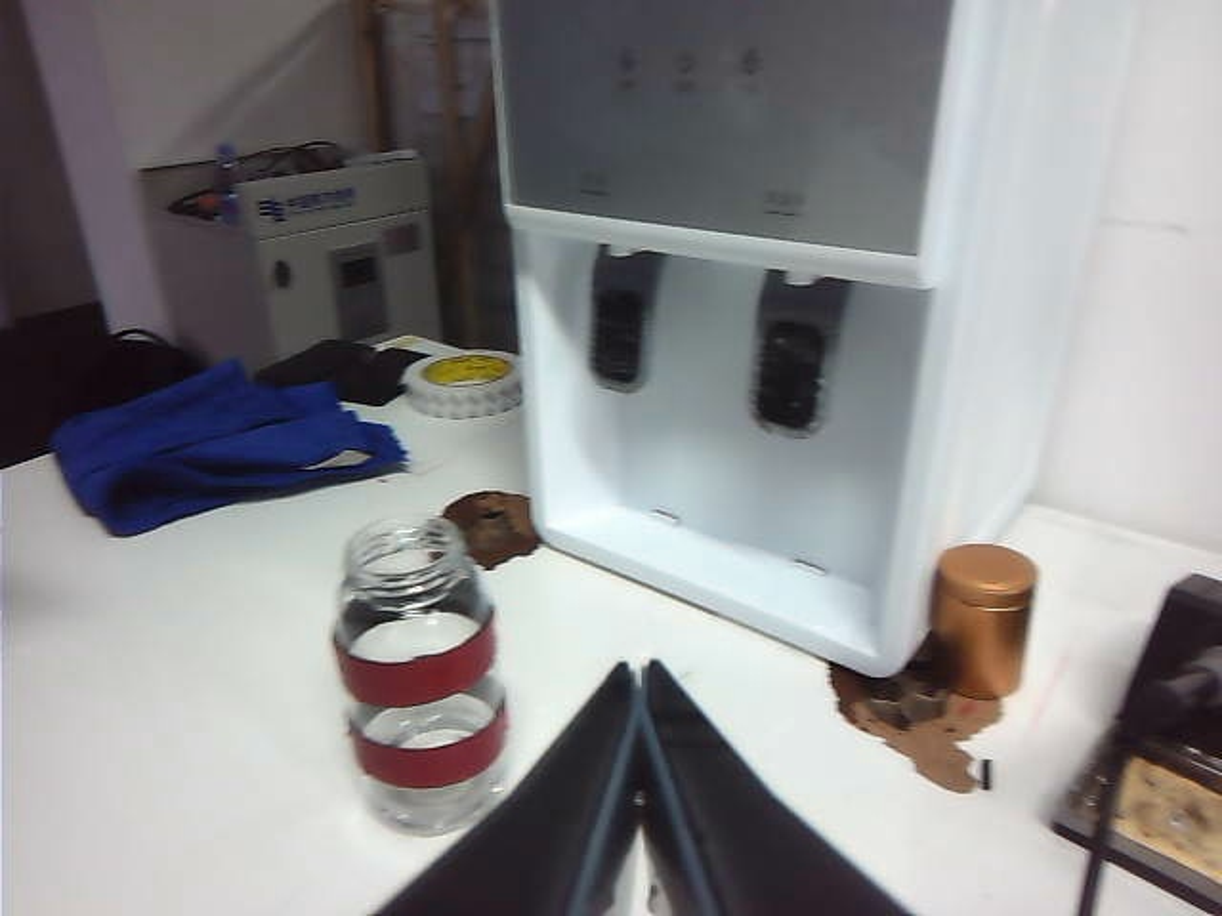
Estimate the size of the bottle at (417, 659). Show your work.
Physical span ≈ 12.7 cm
Opposite edges: (398, 520), (442, 830)
Span in the image = √((442 − 398)² + (830 − 520)²) = 313 px
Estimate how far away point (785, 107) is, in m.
0.337
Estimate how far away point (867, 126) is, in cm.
32.1
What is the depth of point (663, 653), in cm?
45.1
